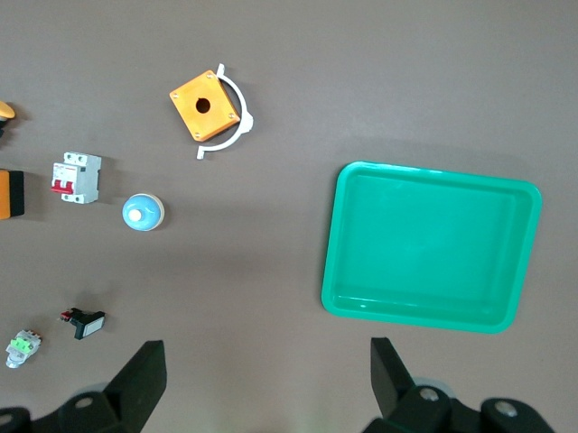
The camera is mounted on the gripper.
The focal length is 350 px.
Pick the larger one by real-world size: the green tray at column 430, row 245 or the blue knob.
the green tray
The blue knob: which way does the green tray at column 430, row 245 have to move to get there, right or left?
left
